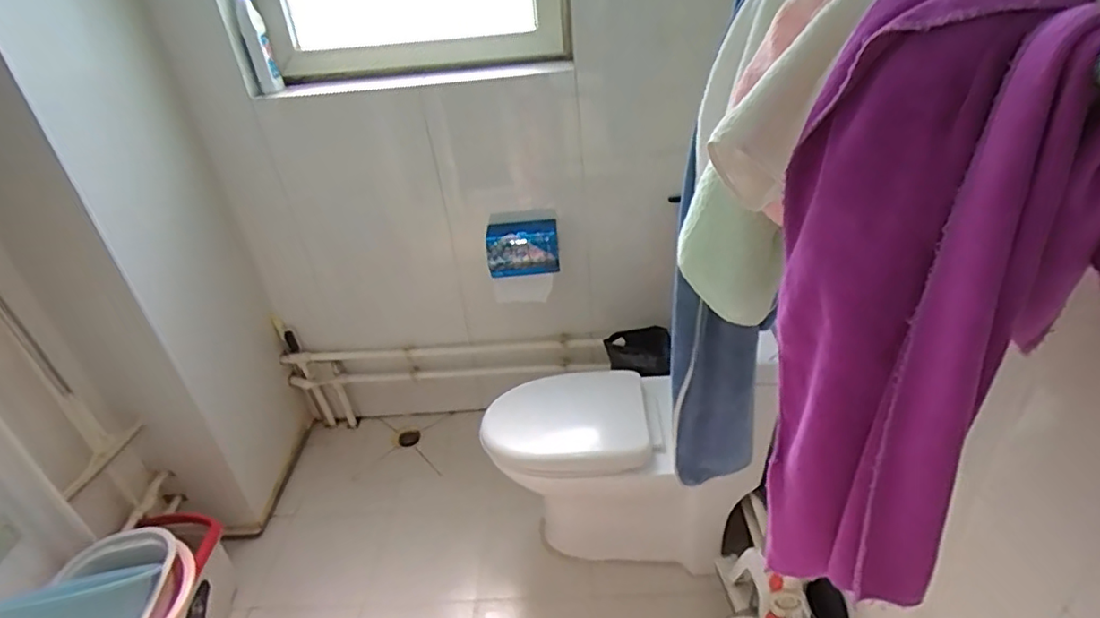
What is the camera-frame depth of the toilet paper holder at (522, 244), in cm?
171.6
